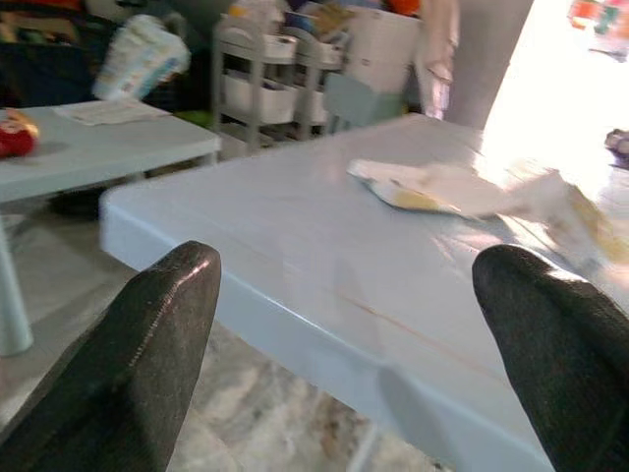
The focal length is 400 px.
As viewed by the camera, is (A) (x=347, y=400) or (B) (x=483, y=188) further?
(B) (x=483, y=188)

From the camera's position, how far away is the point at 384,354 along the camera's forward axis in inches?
7.56

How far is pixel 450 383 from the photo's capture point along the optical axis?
18.3 cm

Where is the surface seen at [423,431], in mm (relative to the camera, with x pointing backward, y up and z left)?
(-177, -90, -50)

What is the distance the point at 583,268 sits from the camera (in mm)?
310

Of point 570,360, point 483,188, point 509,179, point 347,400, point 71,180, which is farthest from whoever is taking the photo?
point 71,180

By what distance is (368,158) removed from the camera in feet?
1.56

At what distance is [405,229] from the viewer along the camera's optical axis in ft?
1.04

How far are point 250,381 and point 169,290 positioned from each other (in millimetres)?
1043

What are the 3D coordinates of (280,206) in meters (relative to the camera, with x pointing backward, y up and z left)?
(-0.315, 0.019, 0.025)

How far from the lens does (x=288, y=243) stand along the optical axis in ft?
0.87

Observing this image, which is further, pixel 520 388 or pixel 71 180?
pixel 71 180

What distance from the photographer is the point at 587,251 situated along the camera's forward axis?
314 millimetres

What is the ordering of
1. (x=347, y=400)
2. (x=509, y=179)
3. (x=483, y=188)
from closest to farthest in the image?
1. (x=347, y=400)
2. (x=483, y=188)
3. (x=509, y=179)

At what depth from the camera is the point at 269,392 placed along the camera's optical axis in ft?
3.32

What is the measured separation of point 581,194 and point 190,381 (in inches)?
14.80

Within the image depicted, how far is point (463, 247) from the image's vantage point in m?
0.31

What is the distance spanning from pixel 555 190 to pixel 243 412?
0.85 meters

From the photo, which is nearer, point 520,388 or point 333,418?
point 520,388

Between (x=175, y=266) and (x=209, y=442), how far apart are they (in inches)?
37.20

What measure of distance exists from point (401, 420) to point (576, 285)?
132 millimetres

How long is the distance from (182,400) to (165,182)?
0.26m

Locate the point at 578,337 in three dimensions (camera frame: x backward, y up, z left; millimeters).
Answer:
(-67, -18, -45)
